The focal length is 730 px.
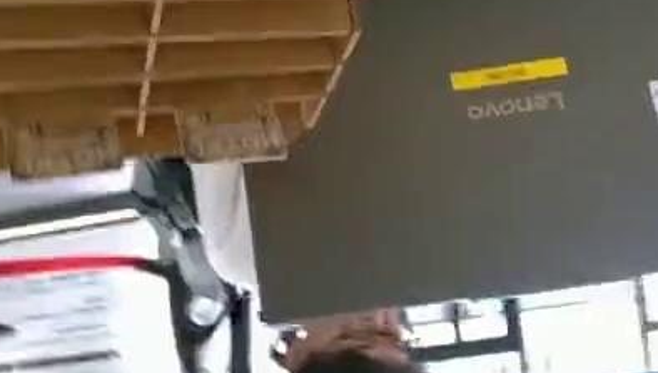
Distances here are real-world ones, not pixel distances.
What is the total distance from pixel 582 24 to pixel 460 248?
0.175m

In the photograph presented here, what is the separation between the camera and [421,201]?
0.473m

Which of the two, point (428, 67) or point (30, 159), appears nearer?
point (30, 159)

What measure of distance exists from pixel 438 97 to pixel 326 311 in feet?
0.525

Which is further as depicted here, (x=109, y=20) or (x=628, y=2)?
(x=628, y=2)

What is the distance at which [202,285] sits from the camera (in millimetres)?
2040

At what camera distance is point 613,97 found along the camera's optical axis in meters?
0.500

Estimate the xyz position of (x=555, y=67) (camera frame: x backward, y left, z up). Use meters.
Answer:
(-0.507, -0.144, 0.075)

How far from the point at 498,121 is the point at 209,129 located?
0.671 feet

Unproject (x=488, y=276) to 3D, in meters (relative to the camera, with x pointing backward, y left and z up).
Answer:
(-0.457, -0.096, -0.056)

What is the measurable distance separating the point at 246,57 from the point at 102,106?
0.076 meters

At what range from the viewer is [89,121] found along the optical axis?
357mm

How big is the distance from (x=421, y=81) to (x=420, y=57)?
0.056 ft

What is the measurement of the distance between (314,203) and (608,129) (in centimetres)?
19.1

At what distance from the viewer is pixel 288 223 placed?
0.463 meters

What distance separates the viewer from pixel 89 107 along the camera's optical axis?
0.358 m

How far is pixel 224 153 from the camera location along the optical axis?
1.223 ft

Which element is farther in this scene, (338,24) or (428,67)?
(428,67)

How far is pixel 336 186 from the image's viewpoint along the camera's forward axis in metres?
0.474

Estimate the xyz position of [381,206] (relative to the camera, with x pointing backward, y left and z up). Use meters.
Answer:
(-0.471, -0.032, -0.014)

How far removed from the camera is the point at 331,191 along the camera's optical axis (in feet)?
1.549
